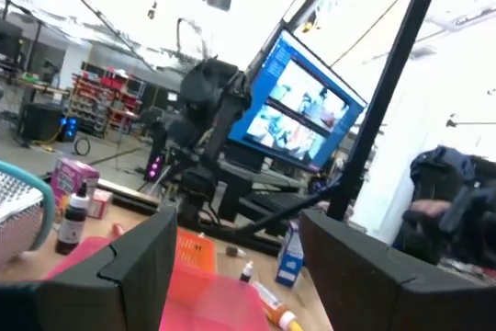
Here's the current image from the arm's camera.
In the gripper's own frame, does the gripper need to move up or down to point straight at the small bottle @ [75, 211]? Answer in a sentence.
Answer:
To aim directly at the small bottle @ [75, 211], the end effector must shift, in its own frame, down.
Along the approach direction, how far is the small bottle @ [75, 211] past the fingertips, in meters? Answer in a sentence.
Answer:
The approach depth from the fingertips to the small bottle @ [75, 211] is about 0.302m.
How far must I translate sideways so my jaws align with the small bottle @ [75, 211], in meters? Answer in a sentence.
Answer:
The TCP must translate sideways to align with the small bottle @ [75, 211], by 0.217m to the left.
